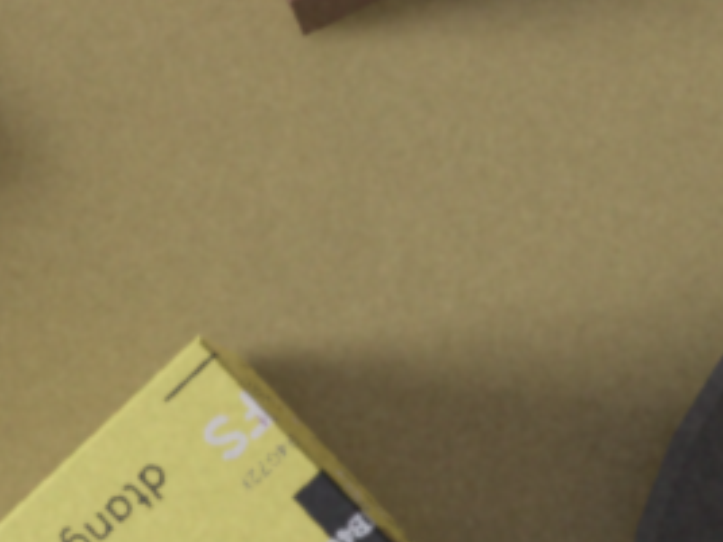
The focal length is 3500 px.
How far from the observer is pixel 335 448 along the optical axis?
56.3 cm

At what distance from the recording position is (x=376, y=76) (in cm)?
56.6

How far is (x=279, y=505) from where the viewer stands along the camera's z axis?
19.13 inches

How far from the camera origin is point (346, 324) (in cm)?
56.4
